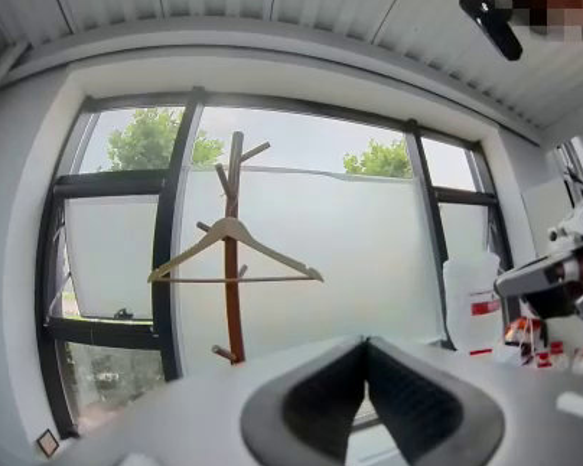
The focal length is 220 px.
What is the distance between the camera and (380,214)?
141.5 centimetres

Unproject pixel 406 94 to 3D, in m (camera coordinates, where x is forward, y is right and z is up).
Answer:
(1.318, 0.808, 1.078)

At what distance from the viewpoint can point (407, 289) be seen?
4.290 ft

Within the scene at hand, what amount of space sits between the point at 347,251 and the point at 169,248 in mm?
999

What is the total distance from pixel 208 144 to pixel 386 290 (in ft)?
4.998

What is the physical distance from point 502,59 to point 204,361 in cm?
309.8

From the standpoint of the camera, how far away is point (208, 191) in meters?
1.348

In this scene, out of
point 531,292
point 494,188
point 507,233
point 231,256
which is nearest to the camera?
point 531,292

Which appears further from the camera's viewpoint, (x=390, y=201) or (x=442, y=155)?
(x=442, y=155)

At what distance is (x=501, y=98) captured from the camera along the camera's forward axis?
4.415 ft

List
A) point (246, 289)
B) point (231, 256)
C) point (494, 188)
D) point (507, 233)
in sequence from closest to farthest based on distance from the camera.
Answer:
point (231, 256) < point (246, 289) < point (507, 233) < point (494, 188)

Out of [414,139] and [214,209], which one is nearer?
[214,209]

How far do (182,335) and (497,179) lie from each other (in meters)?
2.865

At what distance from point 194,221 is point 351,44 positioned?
154.5 centimetres

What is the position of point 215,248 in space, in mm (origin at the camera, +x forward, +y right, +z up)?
(1276, -433, -90)

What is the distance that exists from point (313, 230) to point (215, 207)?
603mm

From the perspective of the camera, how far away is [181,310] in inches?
46.44

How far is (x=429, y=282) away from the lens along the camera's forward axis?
4.370 ft

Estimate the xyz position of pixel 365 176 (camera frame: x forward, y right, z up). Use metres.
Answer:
(1.470, 0.520, 0.412)

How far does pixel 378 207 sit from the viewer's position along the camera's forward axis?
1.426 metres

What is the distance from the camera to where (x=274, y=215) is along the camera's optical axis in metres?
1.345

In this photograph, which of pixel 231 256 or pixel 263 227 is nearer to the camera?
pixel 231 256

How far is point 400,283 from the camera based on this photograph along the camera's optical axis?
4.307ft
